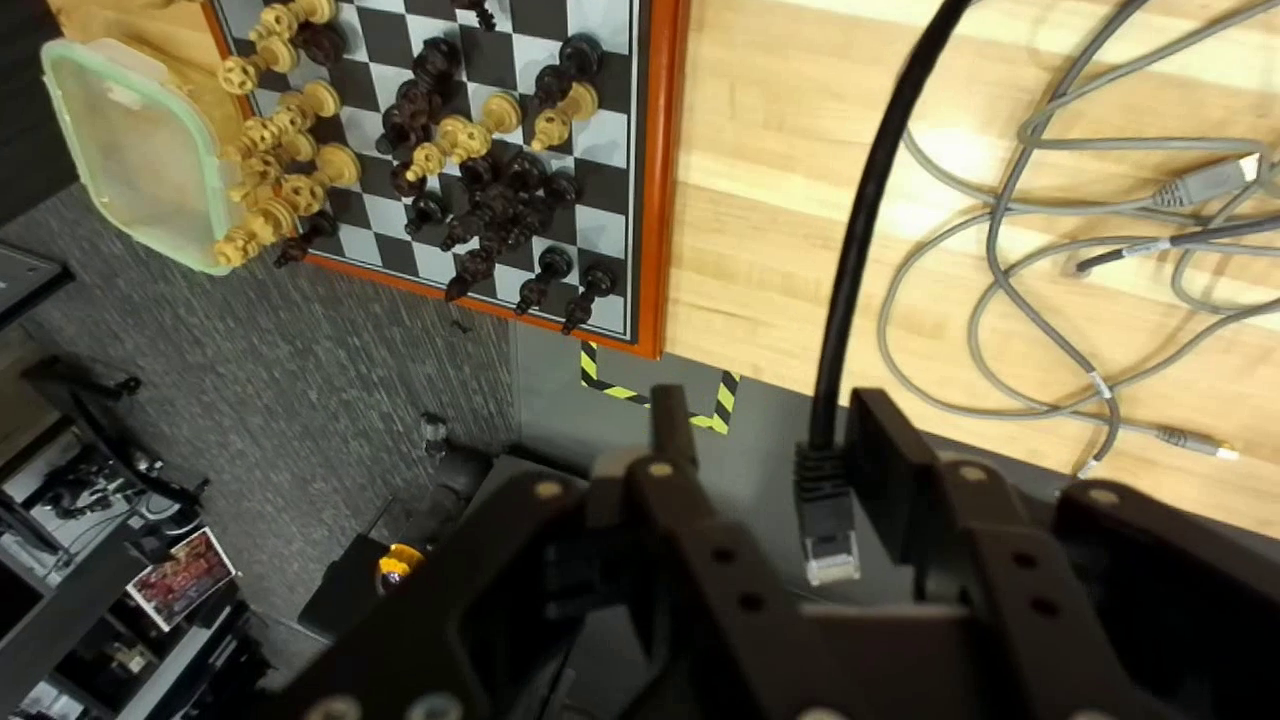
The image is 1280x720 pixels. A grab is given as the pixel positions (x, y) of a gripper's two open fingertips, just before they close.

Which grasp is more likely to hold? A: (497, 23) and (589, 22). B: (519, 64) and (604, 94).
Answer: B

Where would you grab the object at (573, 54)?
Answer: [[513, 80], [612, 96]]

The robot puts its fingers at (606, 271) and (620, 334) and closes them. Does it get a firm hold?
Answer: No

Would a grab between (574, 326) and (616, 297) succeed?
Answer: Yes

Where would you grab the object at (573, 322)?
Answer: [[564, 289], [603, 316]]

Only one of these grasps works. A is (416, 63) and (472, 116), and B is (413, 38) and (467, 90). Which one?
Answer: B

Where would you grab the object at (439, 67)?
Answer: [[408, 44], [466, 99]]

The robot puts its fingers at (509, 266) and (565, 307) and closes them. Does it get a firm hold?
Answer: Yes

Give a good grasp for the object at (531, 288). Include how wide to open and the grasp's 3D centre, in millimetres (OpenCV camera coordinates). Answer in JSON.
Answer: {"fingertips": [[519, 270], [557, 300]], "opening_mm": 35, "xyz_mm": [-76, -56, 543]}

